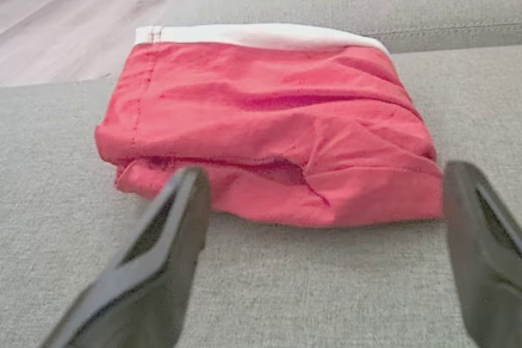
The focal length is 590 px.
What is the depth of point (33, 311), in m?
0.248
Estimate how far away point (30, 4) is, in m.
2.304
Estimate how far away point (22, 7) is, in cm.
228.3
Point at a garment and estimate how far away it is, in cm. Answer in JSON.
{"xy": [298, 80], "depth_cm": 32.5}
